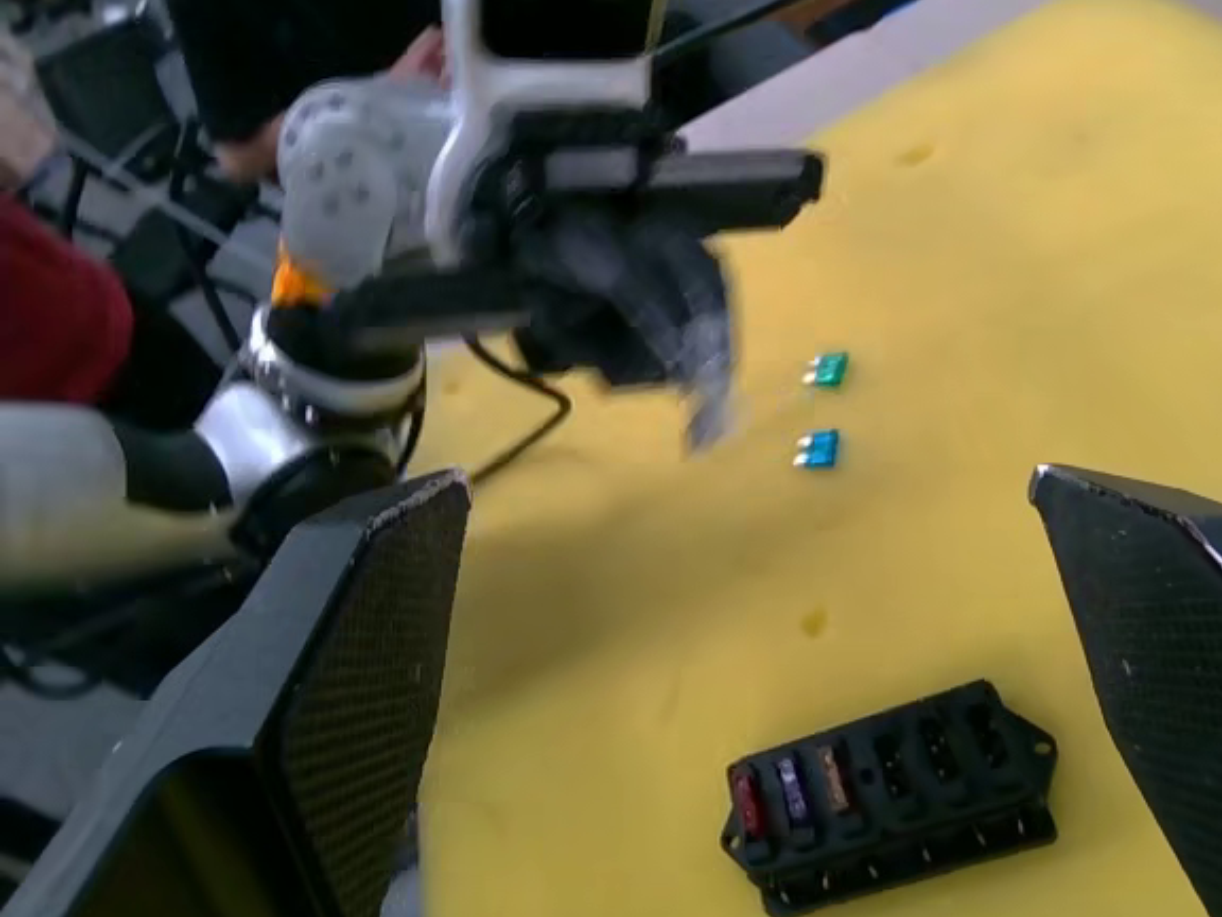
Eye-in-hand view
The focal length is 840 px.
### For the blue fuse @ column 817, row 451 to reach the small black slotted fuse box @ column 917, row 790, which depth direction relative to the camera is needed: farther or closer?
(A) farther
(B) closer
(B)

### Quick one: is the green fuse @ column 828, row 370 farther from the lens than the small black slotted fuse box @ column 917, row 790, or closer?
(A) closer
(B) farther
(B)

### vertically in the picture, does the small black slotted fuse box @ column 917, row 790 go down or up to reach the green fuse @ column 828, row 370?
(A) up
(B) down
(A)

### Assuming the blue fuse @ column 817, row 451 stays put, should the small black slotted fuse box @ column 917, row 790 be carried down or up in the picture to reach it?
(A) down
(B) up
(B)

### Would moving the green fuse @ column 828, row 370 left or right bring it to the horizontal centre of the image?
(A) left
(B) right
(A)

